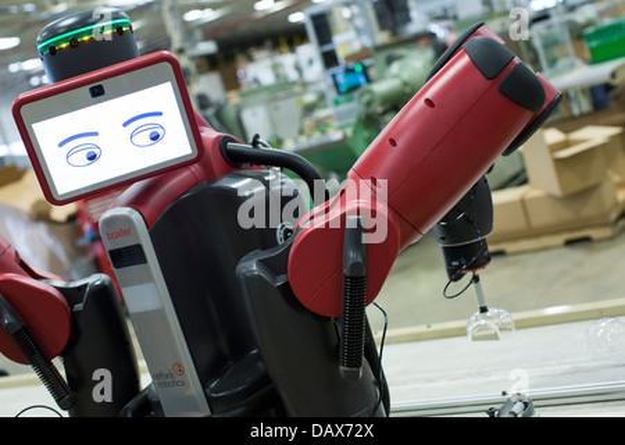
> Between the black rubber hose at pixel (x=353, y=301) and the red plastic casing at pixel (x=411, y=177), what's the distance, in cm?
approx. 19 centimetres
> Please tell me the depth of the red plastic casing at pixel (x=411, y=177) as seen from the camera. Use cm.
approx. 152 centimetres
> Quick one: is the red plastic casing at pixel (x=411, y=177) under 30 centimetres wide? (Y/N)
Y
